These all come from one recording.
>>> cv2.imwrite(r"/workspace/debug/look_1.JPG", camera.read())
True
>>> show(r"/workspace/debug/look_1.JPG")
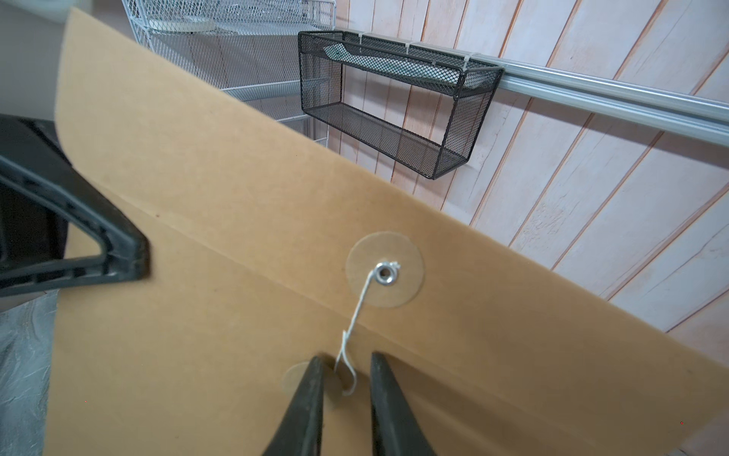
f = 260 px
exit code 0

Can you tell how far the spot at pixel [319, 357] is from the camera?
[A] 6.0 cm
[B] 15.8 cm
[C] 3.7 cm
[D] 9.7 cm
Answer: [D]
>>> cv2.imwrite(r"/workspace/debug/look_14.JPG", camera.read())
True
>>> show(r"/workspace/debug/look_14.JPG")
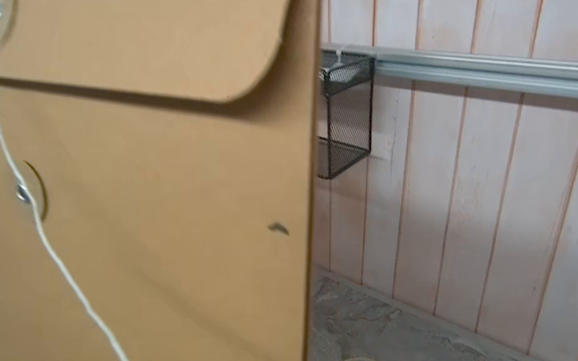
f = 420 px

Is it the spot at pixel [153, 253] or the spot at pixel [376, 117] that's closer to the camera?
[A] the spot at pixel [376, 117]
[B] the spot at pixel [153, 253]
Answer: [B]
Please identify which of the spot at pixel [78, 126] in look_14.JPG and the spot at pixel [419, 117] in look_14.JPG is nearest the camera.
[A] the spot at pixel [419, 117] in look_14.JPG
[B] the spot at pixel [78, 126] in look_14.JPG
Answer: [B]
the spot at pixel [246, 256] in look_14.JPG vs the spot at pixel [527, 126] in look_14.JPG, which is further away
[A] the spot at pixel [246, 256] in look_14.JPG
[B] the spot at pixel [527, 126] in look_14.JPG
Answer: [B]
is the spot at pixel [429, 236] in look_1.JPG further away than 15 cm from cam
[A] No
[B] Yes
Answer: [A]
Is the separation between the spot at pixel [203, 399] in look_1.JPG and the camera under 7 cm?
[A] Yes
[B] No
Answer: [B]
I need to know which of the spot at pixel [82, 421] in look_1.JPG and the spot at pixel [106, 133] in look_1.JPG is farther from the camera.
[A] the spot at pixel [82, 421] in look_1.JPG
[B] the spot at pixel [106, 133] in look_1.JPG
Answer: [A]
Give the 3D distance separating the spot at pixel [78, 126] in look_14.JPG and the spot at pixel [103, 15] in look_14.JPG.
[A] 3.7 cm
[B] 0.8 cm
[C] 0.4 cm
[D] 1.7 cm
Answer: [A]
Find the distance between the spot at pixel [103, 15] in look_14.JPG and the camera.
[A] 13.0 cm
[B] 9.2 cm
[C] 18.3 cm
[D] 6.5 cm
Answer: [A]
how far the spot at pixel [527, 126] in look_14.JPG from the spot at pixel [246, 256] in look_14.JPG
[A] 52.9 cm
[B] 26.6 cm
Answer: [A]
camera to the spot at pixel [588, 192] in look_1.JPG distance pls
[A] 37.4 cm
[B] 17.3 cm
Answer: [A]
